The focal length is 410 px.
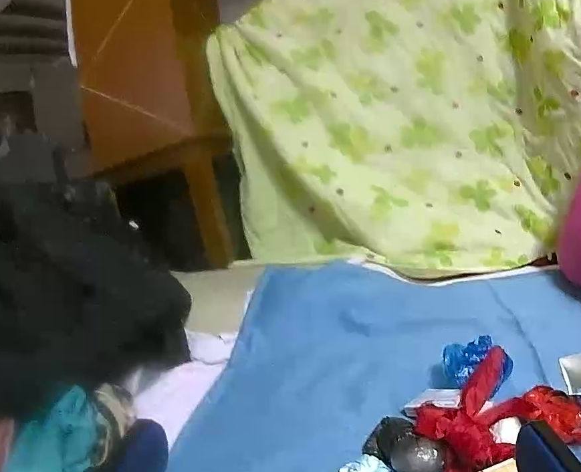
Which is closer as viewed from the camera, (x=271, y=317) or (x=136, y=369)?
(x=136, y=369)

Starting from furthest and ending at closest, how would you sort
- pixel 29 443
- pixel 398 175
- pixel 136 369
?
pixel 398 175
pixel 136 369
pixel 29 443

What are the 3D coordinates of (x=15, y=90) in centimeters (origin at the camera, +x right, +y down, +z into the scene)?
(-316.8, -179.4, 371.5)

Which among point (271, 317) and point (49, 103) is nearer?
point (271, 317)

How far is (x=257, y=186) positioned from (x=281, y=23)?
533 millimetres

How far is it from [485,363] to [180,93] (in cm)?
101.2

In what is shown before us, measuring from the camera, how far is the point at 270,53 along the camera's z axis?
3.855 ft

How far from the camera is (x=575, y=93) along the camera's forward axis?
0.752 meters

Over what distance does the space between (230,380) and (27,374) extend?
0.347m

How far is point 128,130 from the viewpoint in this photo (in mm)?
1136

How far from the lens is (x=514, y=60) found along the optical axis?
962 mm

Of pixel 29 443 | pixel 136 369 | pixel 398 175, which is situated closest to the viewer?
pixel 29 443

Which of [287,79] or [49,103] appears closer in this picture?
[287,79]

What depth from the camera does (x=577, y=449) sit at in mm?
314

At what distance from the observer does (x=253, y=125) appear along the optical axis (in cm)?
118.5

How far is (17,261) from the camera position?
0.684 metres

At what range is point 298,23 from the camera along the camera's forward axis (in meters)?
1.154

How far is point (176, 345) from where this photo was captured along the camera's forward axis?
2.603 feet

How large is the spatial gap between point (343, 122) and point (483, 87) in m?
0.415

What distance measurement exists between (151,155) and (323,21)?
639 millimetres

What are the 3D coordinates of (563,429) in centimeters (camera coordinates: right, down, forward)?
(28.0, 19.1, 31.7)

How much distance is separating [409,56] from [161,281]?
893 mm

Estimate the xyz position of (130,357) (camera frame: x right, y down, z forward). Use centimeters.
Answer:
(-30.1, 21.1, 69.2)
